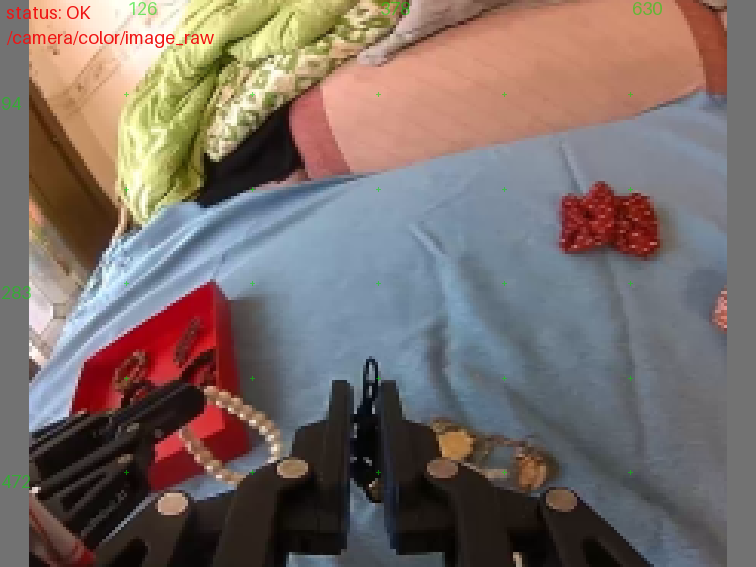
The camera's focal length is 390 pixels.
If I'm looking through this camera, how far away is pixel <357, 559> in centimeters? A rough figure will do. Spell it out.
eighteen centimetres

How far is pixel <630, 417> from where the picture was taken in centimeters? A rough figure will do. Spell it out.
eighteen centimetres

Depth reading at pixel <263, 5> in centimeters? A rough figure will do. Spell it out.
fifty-four centimetres

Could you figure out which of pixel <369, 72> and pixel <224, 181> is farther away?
pixel <224, 181>

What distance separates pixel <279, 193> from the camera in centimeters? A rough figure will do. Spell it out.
sixty-two centimetres

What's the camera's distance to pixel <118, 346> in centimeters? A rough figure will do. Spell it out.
forty-two centimetres

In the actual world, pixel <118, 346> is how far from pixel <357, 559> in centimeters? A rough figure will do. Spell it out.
forty-two centimetres

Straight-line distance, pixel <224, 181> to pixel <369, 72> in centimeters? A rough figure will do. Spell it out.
thirty-seven centimetres

